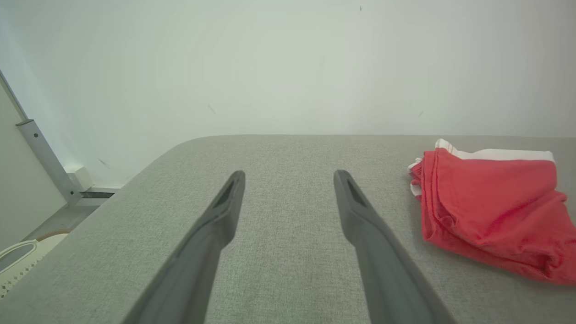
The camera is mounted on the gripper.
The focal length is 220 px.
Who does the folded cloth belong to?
I can't tell from the photo who owns the cloth.

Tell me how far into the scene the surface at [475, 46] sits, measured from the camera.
approximately 51.7 centimetres

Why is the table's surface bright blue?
The table's surface isn't bright blue; it is grey.

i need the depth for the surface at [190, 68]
approximately 61.1 centimetres

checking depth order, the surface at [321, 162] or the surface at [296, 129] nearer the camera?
the surface at [321, 162]

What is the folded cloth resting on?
The folded cloth is resting on the table.

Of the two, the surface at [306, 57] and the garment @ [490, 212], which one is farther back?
the surface at [306, 57]

